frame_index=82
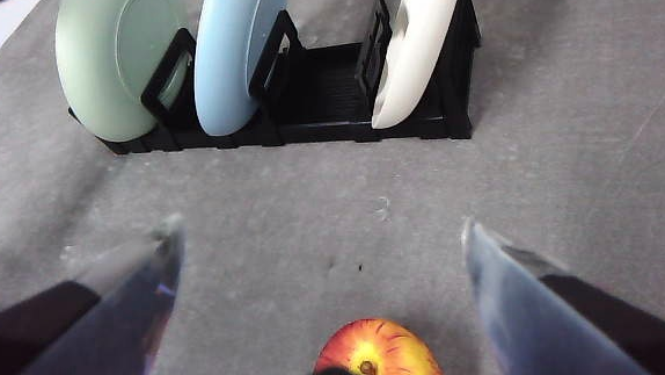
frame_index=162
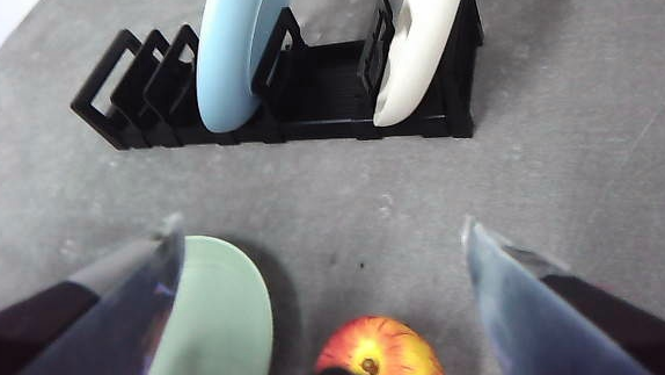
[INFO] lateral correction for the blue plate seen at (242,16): Left
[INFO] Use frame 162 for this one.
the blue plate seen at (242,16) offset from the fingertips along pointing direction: 28 cm
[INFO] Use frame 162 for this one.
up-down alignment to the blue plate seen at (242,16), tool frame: Up: 1 cm
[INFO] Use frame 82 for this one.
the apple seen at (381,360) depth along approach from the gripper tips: 11 cm
